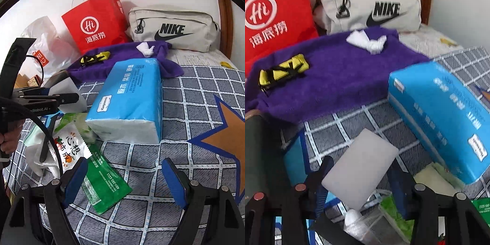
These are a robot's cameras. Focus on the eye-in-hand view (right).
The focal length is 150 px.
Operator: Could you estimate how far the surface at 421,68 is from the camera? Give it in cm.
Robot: 17.2
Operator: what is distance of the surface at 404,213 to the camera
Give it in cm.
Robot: 6.6
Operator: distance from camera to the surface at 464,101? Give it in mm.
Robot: 140
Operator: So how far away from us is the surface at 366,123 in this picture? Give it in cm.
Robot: 19.6
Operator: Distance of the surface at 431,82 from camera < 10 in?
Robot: Yes.
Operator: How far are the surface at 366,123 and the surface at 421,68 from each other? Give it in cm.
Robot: 10.7
